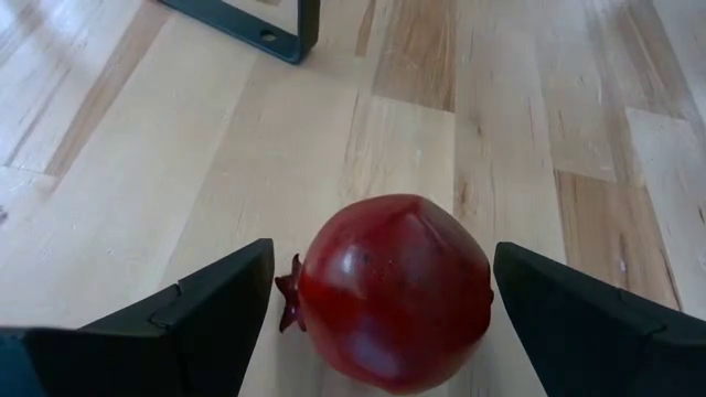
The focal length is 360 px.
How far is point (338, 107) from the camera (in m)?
0.152
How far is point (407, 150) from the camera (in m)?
0.146
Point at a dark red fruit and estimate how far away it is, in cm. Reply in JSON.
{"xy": [393, 292], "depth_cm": 7.4}
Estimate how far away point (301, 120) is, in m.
0.146
